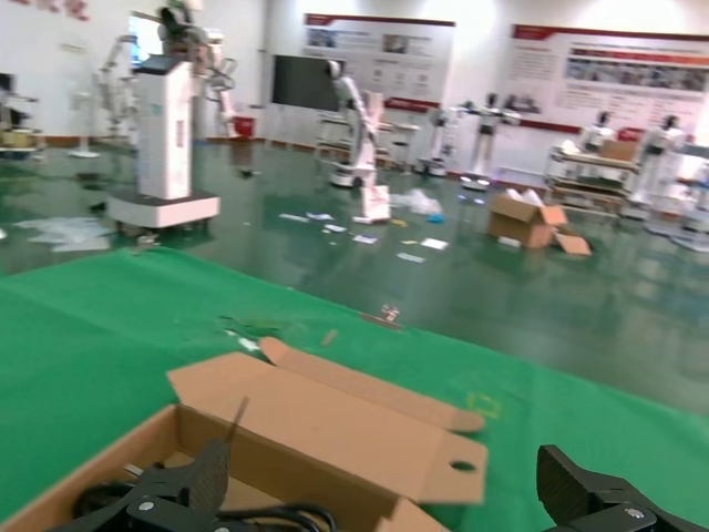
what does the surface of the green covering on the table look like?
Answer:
it's mostly plain green, with a few small marks and worn-looking spots.
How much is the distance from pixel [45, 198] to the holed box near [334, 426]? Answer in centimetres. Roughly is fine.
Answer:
384
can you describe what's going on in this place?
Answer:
it looks like a robotics lab or workshop with several robots standing around a shiny green floor. papers and cardboard are scattered about, and there are big posters on the white walls. up close, an open cardboard box with black cables inside sits on a green surface between dark gripper parts.
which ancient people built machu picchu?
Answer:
the inca
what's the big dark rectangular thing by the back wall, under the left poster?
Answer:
it looks like a large screen that's turned off.
